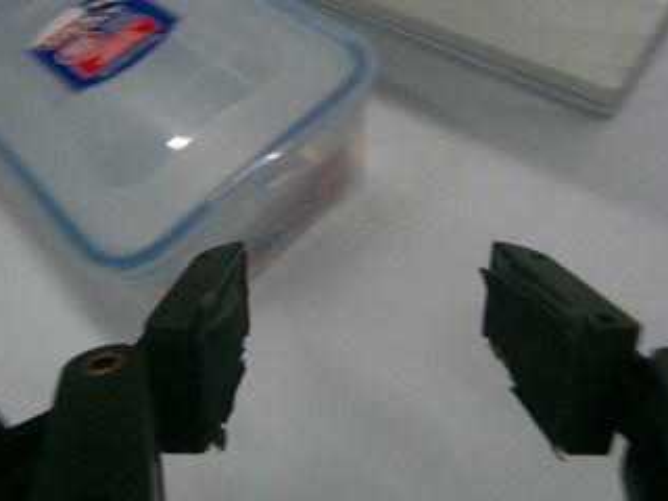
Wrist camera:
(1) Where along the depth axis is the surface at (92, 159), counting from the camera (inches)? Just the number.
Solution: 6.0
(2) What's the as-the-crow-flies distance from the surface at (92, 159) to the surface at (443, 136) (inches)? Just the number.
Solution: 6.3
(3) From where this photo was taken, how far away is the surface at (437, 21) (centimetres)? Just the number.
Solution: 24.7
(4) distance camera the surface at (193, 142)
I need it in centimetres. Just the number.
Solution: 15.1
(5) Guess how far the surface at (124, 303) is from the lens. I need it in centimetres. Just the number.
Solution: 20.4
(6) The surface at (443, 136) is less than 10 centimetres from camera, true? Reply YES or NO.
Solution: NO
